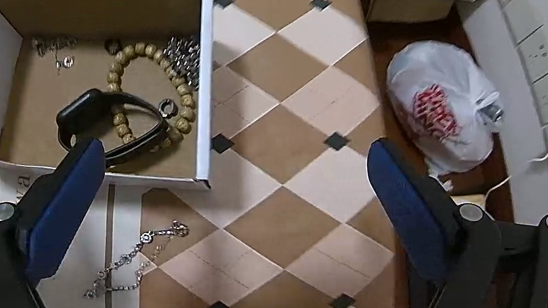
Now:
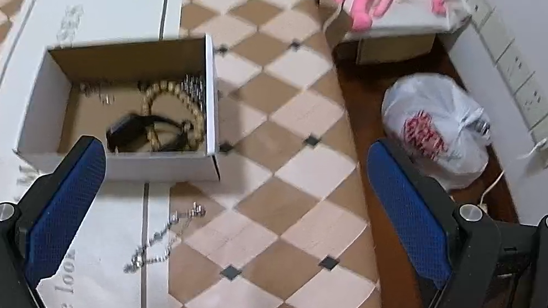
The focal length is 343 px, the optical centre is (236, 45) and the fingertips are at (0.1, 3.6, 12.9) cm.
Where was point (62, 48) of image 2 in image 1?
out of view
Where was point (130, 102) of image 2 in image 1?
[95, 66]
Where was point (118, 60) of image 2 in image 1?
[83, 10]
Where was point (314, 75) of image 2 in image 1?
[343, 48]
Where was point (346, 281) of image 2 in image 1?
out of view
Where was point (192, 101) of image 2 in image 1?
[177, 73]
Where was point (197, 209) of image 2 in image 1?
[178, 228]
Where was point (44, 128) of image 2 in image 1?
out of view
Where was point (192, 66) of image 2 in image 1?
[181, 25]
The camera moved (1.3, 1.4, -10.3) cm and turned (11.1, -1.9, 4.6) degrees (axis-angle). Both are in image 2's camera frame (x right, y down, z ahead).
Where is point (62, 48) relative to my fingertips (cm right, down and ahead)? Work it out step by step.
In image 1: out of view, so can't triangulate
Depth by eye: about 31.8 cm
Right of the camera: about -17.8 cm
Down from the camera: about 0.3 cm
Offset = (right, down, depth) - fingertips = (-17.8, 0.3, 31.8) - (0.1, 3.6, 12.9) = (-17.9, -3.3, 18.9) cm
If I closed now, would that point be between the fingertips? no
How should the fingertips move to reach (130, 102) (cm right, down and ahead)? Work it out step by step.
In image 1: (95, 66)
Lens distortion: small
Without the rotation = (95, 66) rotated by (-11.1, 1.9, -4.6) degrees = (108, 145)
Parallax in y = 145 - 102 = 43 px
Pixels from centre = 145 - 45 = 100 px
Depth = (focal length * move down - pixels from centre * move ahead) / parallax = (343 * 1.4 - 100 * (-10.3)) / 43 = (480.2 - (-1030)) / 43 = 1510.2 / 43 = 35.1 cm
Right of the camera: about -11.3 cm
Down from the camera: about 6.1 cm
Offset = (right, down, depth) - fingertips = (-11.3, 6.1, 35.1) - (0.1, 3.6, 12.9) = (-11.4, 2.5, 22.2) cm
If I closed now, would that point be between the fingertips? no
